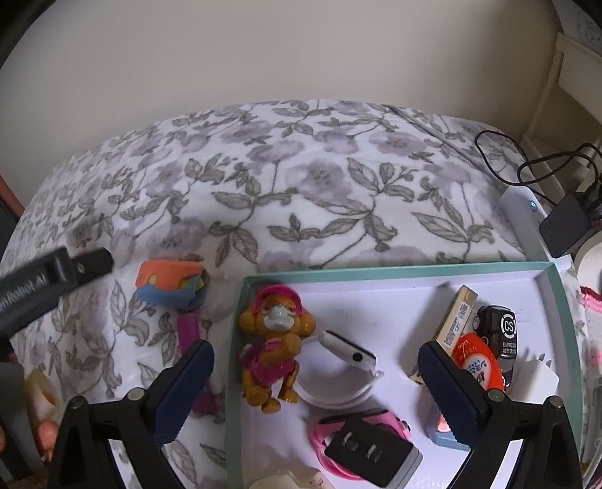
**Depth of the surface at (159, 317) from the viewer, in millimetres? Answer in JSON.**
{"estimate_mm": 188}

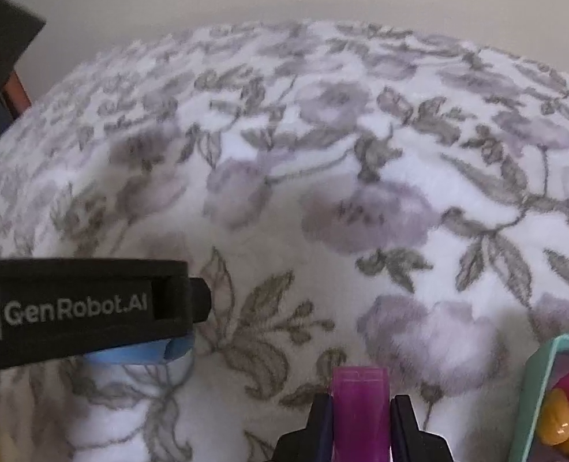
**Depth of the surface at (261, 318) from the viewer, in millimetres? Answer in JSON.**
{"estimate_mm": 162}

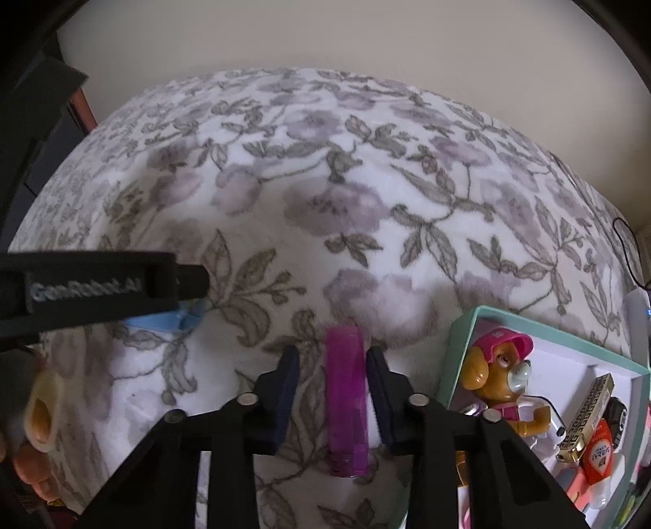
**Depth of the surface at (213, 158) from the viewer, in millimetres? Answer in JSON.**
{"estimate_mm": 200}

